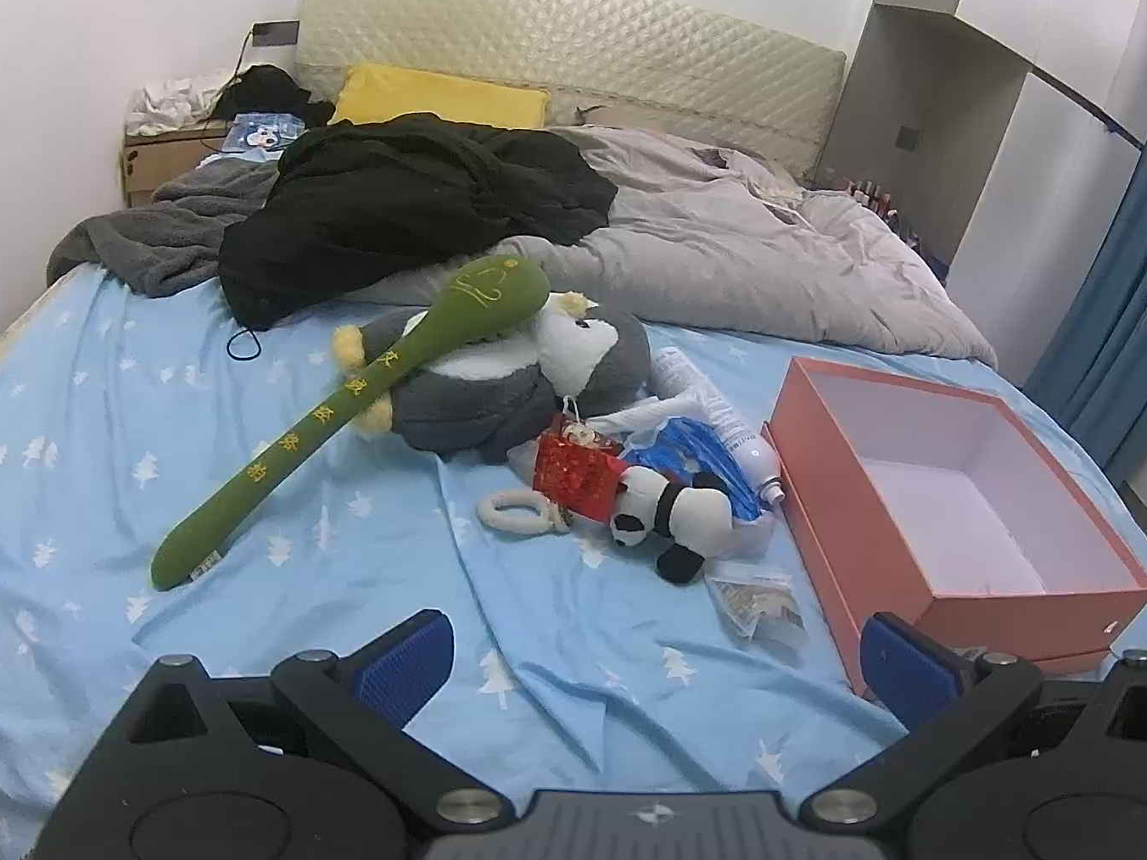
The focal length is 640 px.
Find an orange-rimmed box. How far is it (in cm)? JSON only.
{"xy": [925, 505], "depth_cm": 69.0}
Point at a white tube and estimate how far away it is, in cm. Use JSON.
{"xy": [671, 371], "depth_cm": 69.9}
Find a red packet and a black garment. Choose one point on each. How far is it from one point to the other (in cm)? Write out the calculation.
Red packet: at (573, 475), depth ≈ 53.1 cm
Black garment: at (365, 203), depth ≈ 64.2 cm
Offset across the image ≈ 41.9 cm
Depth offset = 64.2 − 53.1 = 11.1 cm
Distance = √(offset across the image² + depth offset²) = √(41.9² + 11.1²) = 43.3 cm
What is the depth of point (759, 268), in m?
0.891
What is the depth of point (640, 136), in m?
1.201
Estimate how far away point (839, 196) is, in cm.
148.4
